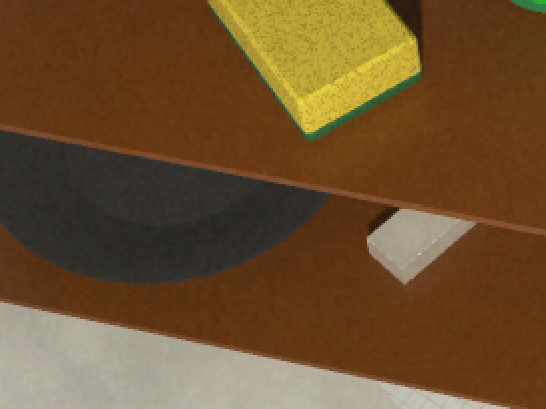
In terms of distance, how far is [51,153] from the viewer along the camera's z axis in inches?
49.22

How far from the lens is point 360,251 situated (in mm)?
1193

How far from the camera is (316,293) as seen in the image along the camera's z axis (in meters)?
1.184

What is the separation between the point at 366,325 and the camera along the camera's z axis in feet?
3.835

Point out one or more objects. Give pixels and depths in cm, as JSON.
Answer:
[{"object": "sponge", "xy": [312, 31], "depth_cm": 100.3}]

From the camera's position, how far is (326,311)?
117.7cm

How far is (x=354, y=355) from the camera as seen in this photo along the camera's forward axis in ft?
3.807

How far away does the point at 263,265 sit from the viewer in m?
1.198
